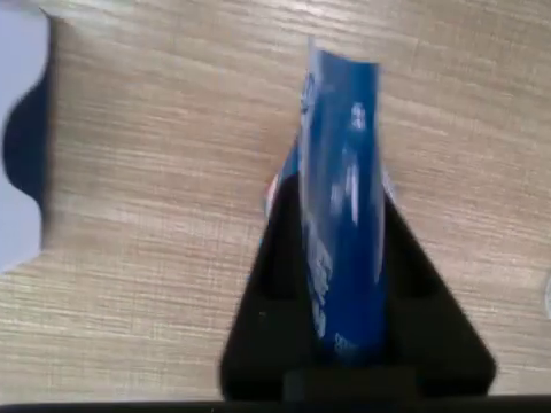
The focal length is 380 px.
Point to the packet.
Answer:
(343,137)

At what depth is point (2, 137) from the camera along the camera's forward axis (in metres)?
0.156

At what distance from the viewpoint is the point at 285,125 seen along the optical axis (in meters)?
0.189

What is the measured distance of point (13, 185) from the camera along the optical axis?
0.549ft

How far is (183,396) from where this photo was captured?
22.8 centimetres

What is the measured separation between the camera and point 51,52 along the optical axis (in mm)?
171

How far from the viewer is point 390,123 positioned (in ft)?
0.635

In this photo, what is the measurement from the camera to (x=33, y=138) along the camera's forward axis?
174 millimetres

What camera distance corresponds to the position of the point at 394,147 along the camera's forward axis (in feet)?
0.647
